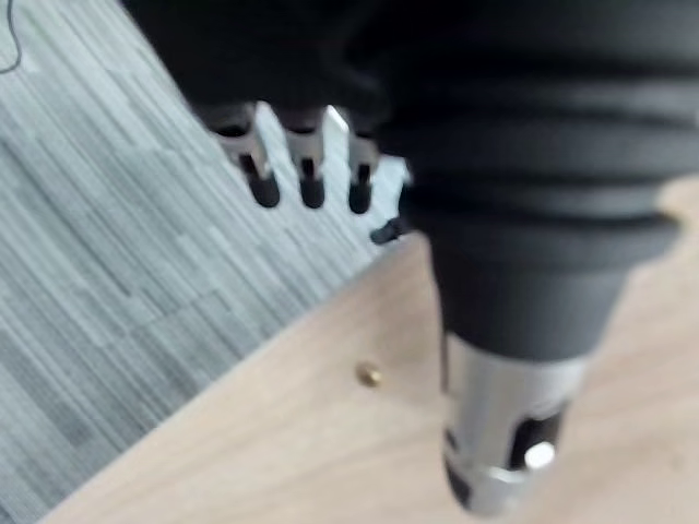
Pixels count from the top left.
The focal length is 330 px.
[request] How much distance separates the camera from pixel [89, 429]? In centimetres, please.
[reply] 52.9
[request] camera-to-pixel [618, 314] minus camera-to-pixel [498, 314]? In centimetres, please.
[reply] 6.3
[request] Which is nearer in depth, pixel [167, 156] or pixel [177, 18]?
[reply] pixel [177, 18]
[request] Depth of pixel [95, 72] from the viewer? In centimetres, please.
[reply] 100.5
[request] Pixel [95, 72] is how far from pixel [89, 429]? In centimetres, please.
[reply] 104.4
